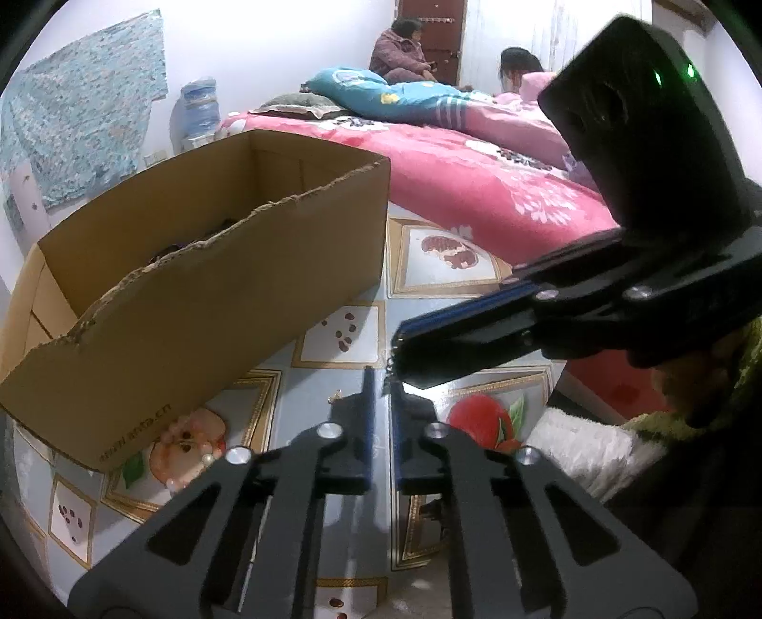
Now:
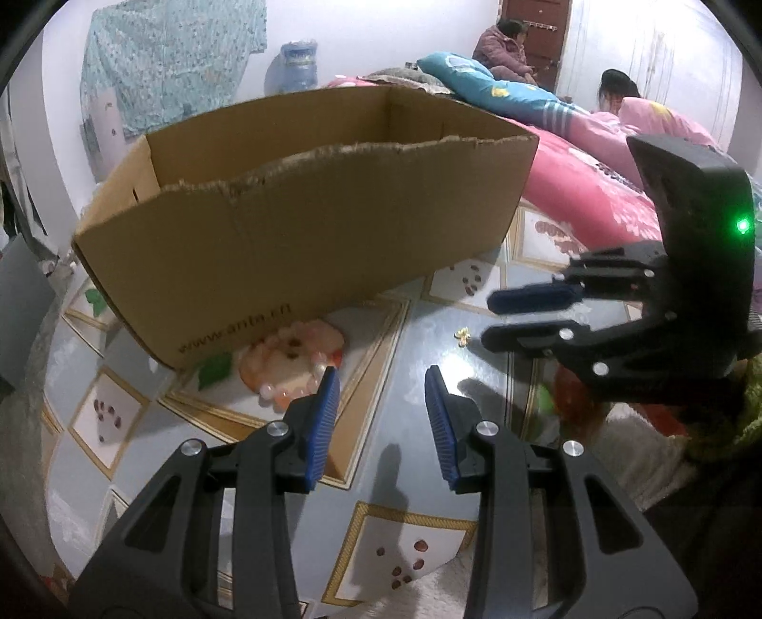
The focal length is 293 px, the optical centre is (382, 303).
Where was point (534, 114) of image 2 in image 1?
[427, 113]
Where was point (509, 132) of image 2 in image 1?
[356, 163]
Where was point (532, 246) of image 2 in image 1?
[416, 270]
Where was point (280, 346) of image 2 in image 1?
[175, 441]
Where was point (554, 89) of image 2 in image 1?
[456, 80]
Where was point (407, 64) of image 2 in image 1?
[301, 86]
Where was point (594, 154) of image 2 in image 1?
[495, 140]
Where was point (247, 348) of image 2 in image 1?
[151, 446]
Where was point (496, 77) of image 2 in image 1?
[390, 82]
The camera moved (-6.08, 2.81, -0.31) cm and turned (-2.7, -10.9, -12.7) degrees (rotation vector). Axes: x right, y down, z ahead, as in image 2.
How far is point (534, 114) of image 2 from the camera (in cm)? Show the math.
Match in image 1: (427, 113)
Lens distortion: too large to triangulate
Depth by eye ≈ 56.9 cm
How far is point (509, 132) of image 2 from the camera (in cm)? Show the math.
Match in image 1: (356, 163)
Lens distortion: too large to triangulate
Depth by eye ≈ 19.8 cm
